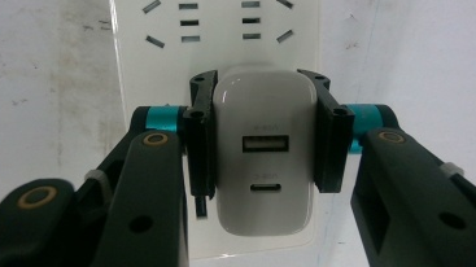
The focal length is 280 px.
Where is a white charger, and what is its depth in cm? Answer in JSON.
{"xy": [263, 95], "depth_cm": 8.7}
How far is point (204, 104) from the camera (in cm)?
8.7
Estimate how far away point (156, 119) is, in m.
0.088
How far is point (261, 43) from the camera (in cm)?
11.9
